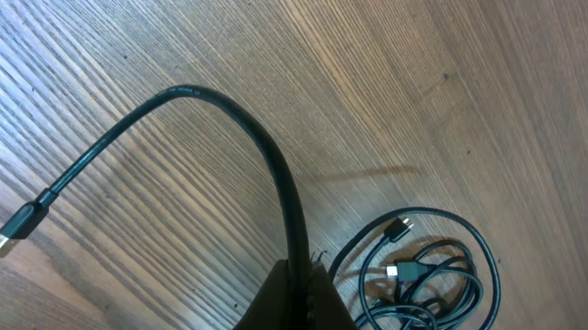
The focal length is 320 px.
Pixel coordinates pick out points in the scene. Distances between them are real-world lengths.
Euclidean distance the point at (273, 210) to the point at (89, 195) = 13.8 centimetres.
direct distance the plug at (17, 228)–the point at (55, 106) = 9.2 centimetres.
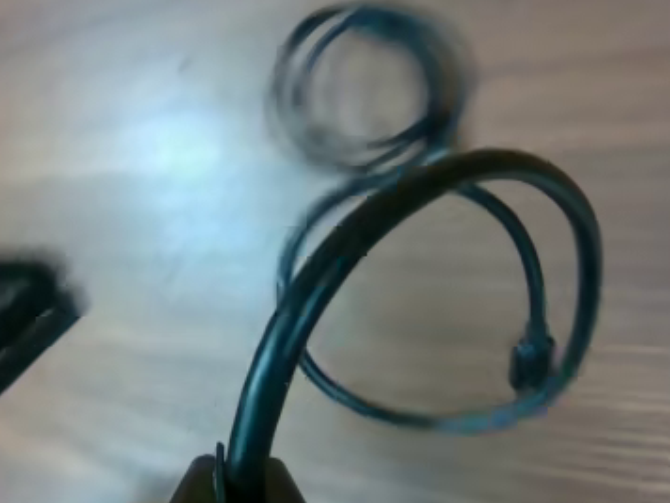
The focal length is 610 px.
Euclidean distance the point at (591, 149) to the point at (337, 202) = 16.4 centimetres.
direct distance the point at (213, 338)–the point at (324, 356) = 9.5 centimetres.
